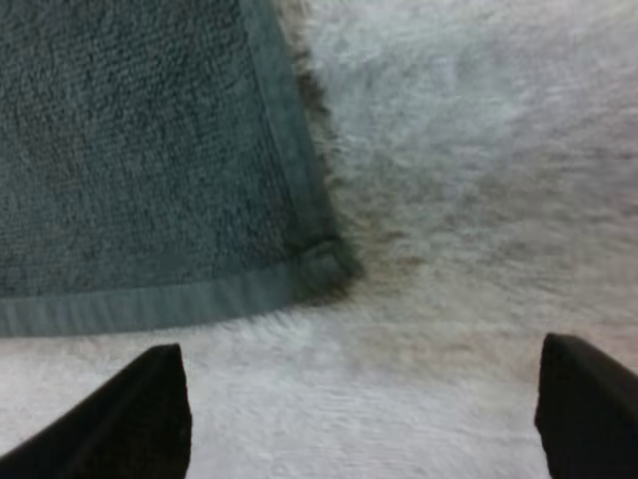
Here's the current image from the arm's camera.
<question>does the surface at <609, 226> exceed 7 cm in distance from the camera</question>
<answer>Yes.</answer>
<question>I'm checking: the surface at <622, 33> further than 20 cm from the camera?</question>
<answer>No.</answer>
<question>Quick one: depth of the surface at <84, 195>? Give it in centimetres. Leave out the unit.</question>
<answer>18.7</answer>
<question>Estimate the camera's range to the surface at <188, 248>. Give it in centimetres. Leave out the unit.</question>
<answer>17.8</answer>
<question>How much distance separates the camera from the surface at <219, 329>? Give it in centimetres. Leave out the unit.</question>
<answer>18.1</answer>
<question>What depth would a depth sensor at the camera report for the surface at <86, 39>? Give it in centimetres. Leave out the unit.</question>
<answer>16.9</answer>
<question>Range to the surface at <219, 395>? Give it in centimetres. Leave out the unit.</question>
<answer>18.8</answer>
